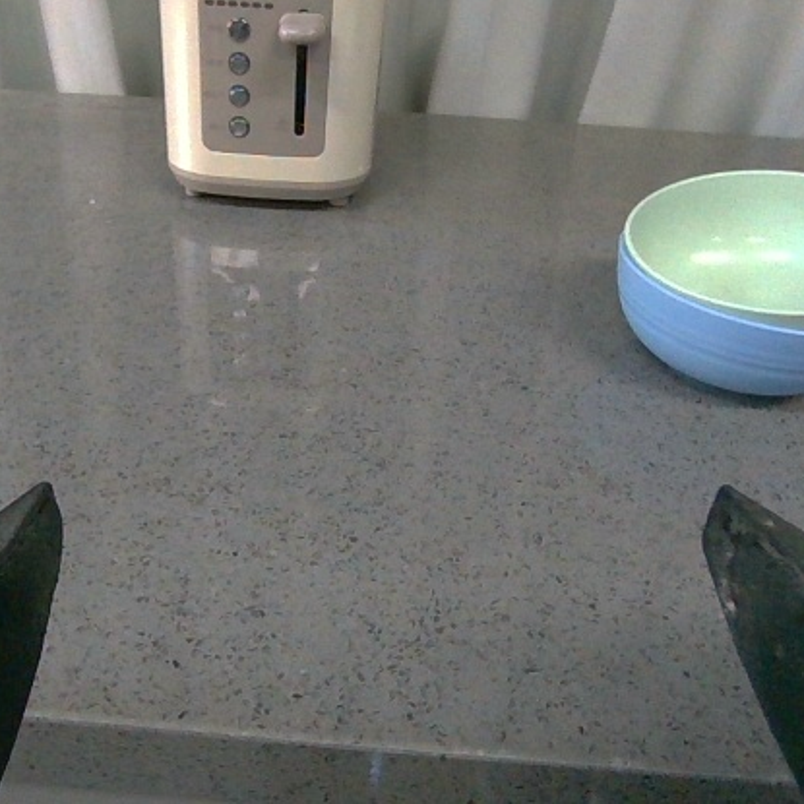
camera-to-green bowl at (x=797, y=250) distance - 42.5 cm
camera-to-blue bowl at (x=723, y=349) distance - 35.7 cm
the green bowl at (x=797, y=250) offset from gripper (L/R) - 26.5 cm to the right
